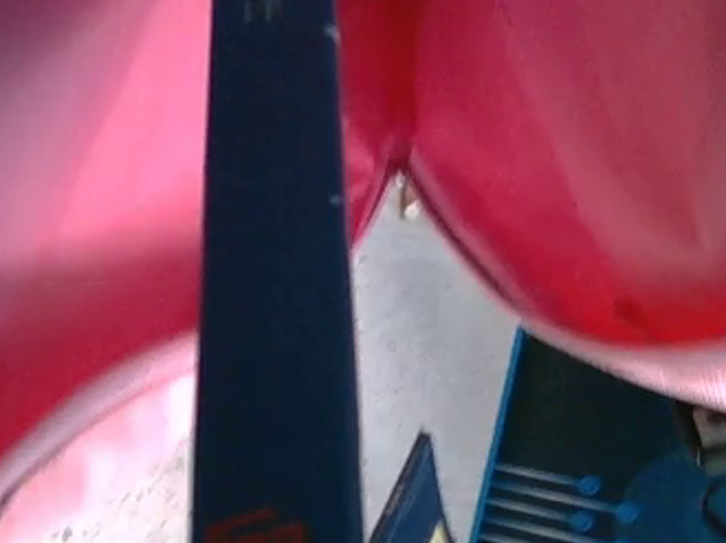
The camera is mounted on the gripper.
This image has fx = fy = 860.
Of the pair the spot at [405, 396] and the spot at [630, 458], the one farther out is the spot at [630, 458].
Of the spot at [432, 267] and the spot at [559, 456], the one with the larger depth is the spot at [559, 456].
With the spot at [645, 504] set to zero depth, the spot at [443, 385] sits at -7 inches.
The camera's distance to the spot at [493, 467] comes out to 36 inches.
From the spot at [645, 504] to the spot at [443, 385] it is 12 inches.
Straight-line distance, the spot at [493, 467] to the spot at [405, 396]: 13 inches.
